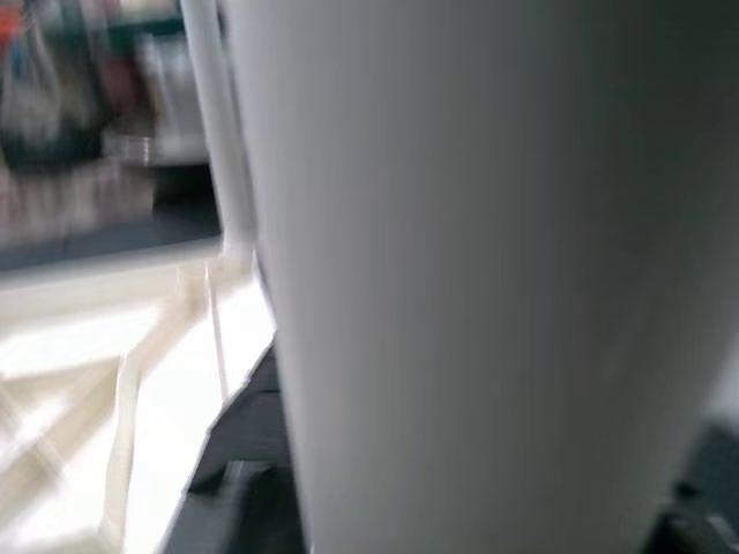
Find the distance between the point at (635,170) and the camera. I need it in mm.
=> 40mm.
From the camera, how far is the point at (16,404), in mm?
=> 332mm.
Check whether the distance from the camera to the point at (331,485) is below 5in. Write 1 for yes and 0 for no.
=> 1
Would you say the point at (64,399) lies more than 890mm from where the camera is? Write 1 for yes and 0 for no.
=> 0
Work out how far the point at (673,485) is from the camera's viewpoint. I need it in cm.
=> 6.1cm.
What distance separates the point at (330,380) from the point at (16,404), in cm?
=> 38.1cm.
